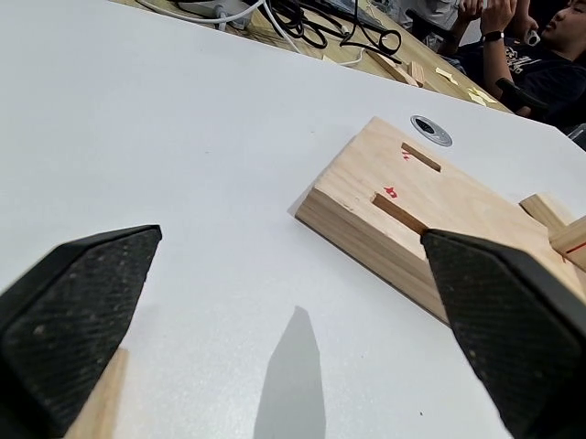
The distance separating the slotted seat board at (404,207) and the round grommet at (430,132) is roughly 24.3 cm.
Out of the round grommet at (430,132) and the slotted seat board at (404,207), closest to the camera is the slotted seat board.
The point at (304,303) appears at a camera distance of 13.9 cm.
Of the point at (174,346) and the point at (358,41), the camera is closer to the point at (174,346).
